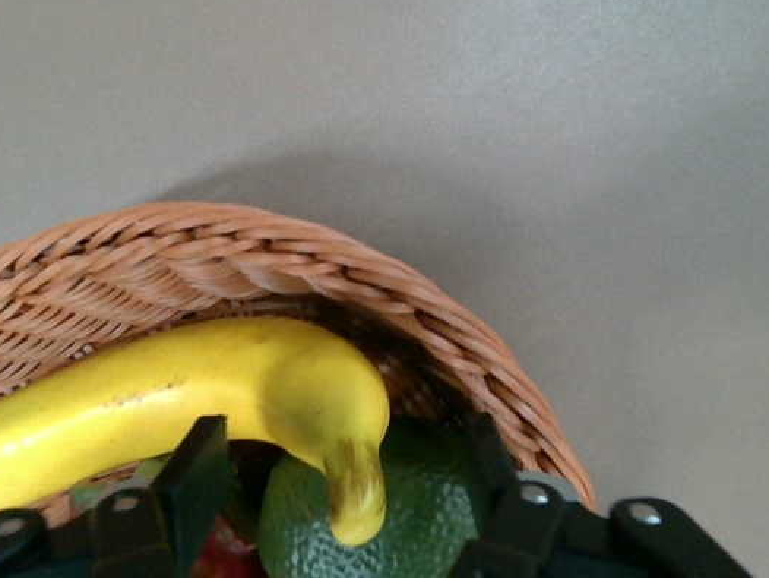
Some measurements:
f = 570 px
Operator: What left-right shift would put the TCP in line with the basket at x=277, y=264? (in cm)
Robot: 2.0 centimetres to the left
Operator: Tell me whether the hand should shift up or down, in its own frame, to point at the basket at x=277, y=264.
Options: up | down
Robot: up
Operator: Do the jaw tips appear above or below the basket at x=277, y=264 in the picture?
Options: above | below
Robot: below
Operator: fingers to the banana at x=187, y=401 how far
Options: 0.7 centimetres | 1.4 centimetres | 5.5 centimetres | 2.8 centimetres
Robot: 5.5 centimetres
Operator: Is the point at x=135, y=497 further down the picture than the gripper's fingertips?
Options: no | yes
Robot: yes
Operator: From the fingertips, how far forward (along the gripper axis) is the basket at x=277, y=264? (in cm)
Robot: 0.8 centimetres
